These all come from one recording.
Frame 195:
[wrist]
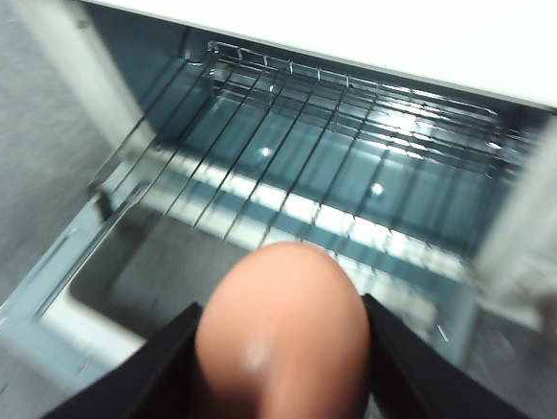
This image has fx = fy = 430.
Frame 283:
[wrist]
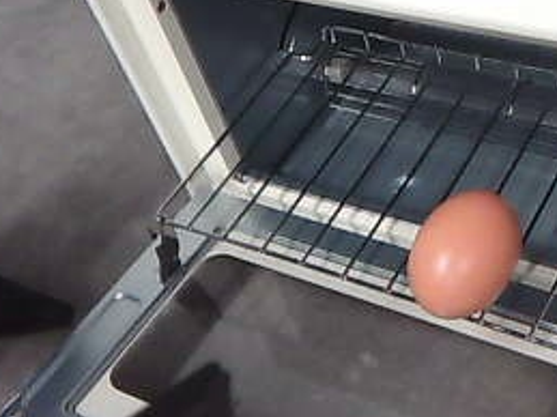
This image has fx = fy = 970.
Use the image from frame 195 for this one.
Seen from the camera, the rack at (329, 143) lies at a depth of 37 cm.
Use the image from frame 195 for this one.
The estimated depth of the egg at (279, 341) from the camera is 9 cm.
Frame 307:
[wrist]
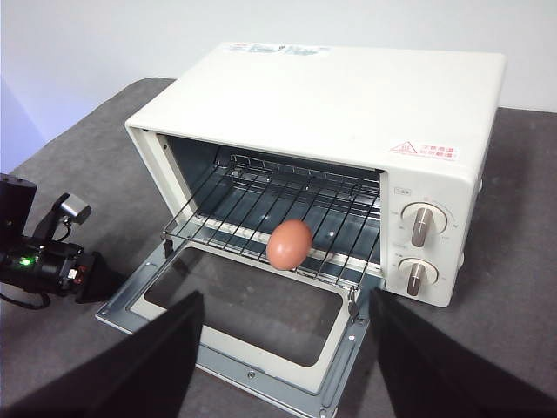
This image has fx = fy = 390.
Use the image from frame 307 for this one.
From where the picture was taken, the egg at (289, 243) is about 41 cm away.
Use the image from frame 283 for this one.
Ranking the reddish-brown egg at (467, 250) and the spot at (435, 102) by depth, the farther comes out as the spot at (435, 102).
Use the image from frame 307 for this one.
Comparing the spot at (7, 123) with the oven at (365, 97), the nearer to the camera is the oven at (365, 97).
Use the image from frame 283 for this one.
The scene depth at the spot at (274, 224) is 54 cm.
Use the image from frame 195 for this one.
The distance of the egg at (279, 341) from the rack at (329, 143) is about 30 cm.
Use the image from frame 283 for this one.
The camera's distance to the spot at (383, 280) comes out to 50 cm.
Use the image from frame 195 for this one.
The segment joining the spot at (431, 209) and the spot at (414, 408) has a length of 27 cm.
